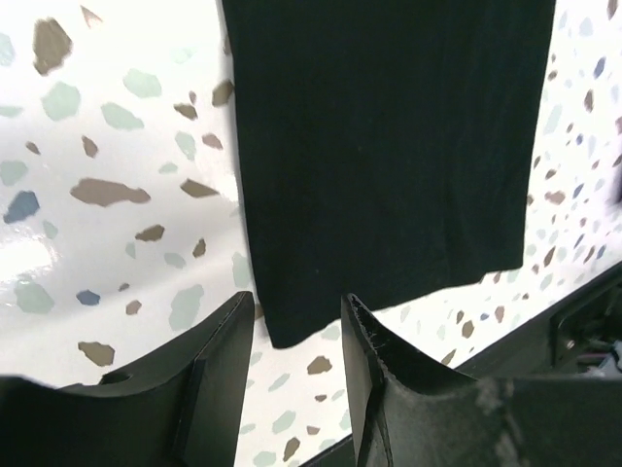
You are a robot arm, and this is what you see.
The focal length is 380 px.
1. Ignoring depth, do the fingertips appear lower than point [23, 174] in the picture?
Yes.
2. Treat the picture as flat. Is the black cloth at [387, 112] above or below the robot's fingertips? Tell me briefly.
The black cloth at [387, 112] appears above the robot's fingertips in the picture.
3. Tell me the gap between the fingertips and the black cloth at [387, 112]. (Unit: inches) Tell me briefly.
5.1 inches, roughly.
